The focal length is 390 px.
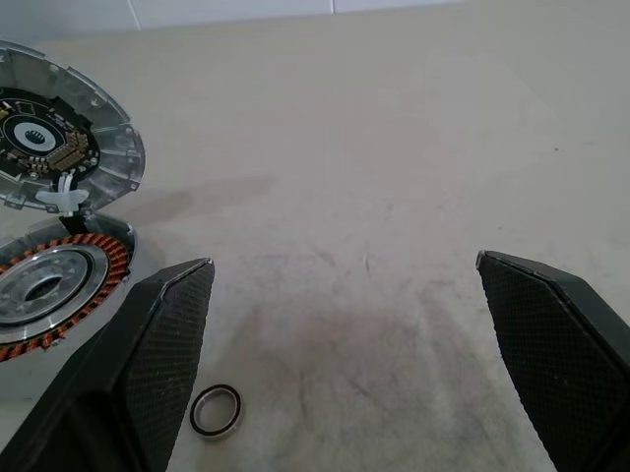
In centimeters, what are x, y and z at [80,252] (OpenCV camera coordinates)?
(-11.2, 0.8, 18.6)

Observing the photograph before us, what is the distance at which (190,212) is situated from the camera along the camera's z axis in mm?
238

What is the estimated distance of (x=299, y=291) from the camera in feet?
0.584

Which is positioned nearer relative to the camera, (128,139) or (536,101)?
(128,139)

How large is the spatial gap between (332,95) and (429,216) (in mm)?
182

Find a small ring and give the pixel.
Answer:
(216, 411)

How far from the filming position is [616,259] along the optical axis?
0.550 ft

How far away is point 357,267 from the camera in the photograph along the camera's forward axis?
0.185 m

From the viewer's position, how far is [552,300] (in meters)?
0.074

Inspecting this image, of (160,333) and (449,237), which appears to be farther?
(449,237)

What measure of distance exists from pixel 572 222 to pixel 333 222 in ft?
0.387

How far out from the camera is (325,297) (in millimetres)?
174

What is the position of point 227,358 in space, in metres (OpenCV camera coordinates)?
(-0.033, 0.050, 0.156)

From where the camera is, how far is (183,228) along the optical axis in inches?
8.93

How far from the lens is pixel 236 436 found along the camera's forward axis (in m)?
0.133

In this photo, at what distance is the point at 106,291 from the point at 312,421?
10.2cm

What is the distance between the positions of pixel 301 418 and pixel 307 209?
0.390ft

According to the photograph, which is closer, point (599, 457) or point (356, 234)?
point (599, 457)
